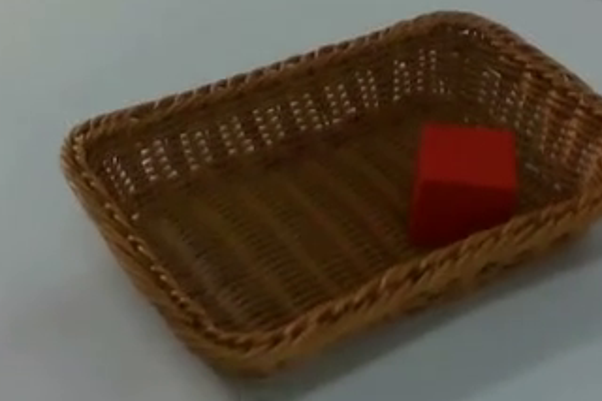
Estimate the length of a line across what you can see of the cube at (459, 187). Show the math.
Actual size ≈ 5.3 cm
Edge pixels: (414, 184), (519, 192)
Apparent size = √((519 - 414)² + (192 - 184)²) = 105 px
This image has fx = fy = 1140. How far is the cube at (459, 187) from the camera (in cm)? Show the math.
Distance from the camera = focal length × actual size / apparent size = 1140 × 5.3 / 105 = 57.5 cm
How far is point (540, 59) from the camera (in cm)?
67.9
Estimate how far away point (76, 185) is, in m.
0.581
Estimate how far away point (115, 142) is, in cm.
62.3
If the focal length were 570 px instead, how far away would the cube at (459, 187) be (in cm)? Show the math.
Distance from the camera = focal length × actual size / apparent size = 570 × 5.3 / 105 = 28.8 cm
